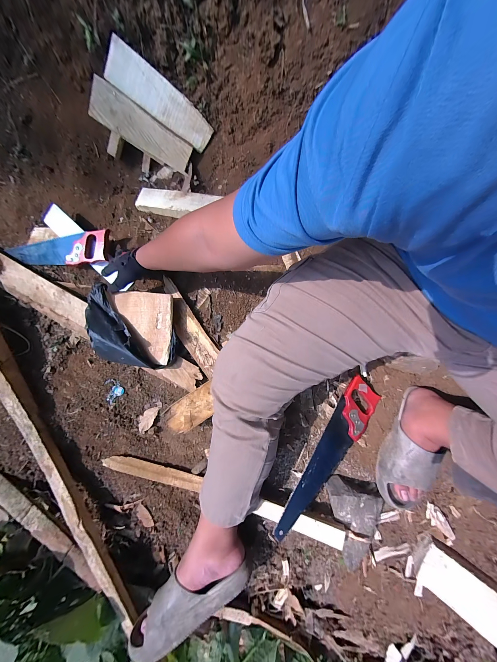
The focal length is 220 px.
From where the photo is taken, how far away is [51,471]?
1.826 feet

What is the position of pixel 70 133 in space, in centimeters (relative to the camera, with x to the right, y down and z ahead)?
(-59.4, -65.8, 72.8)

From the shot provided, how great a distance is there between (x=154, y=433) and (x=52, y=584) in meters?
0.433

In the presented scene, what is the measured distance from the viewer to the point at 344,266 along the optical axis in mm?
350

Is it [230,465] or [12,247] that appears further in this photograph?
[12,247]

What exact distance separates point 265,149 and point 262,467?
79.6 centimetres

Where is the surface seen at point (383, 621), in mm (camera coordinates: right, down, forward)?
(382, 821, 616)

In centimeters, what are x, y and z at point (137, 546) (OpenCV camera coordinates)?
(-30.5, 59.3, 59.9)

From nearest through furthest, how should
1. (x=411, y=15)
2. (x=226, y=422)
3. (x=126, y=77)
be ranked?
(x=411, y=15)
(x=226, y=422)
(x=126, y=77)

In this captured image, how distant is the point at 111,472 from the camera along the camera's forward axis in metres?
0.583

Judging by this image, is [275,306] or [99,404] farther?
[99,404]

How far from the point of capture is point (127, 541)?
591 mm

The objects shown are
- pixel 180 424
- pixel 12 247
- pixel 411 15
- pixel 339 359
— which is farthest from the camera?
pixel 12 247

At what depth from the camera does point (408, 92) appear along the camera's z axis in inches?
4.48

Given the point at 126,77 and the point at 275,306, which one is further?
the point at 126,77

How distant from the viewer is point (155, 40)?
573 millimetres

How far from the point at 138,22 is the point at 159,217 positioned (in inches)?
17.84

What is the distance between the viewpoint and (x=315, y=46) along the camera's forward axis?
476 mm

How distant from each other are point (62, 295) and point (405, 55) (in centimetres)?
82.6

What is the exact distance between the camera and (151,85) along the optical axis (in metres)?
0.601

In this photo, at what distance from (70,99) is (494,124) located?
1.130 metres

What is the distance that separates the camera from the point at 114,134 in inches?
25.07

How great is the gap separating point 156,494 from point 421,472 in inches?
25.20
